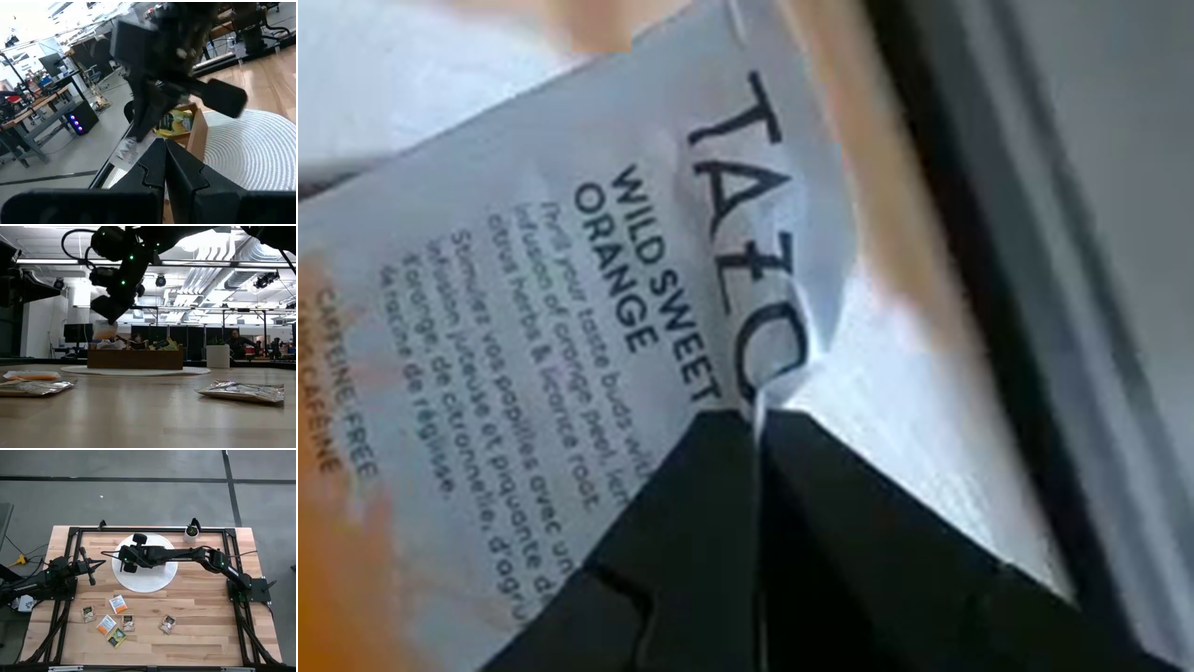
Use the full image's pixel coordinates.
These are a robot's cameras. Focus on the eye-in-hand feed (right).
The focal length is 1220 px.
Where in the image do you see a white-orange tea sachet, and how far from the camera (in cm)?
(446,385), 12.7 cm

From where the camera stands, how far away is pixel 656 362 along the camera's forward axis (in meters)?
0.120

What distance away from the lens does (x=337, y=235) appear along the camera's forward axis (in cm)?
13.2

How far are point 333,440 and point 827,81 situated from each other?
0.677 ft

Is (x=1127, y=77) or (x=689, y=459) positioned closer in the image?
(x=689, y=459)

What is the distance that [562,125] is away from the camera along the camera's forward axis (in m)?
0.125

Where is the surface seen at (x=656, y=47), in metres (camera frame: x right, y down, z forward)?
(-0.009, -0.029, 0.123)

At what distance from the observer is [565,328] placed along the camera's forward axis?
0.403ft

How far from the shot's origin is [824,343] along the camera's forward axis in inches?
4.55

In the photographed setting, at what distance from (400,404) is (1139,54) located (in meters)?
1.950

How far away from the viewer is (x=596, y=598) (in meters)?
0.072

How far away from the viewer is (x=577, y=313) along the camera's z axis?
0.402 feet

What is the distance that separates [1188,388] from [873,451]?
161.5cm

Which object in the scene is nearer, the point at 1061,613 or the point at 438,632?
the point at 1061,613

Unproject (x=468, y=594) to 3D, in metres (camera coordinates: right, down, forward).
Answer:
(-0.028, 0.026, 0.125)

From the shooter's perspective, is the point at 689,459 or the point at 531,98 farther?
the point at 531,98

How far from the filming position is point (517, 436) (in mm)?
124

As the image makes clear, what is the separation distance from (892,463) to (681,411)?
181 millimetres
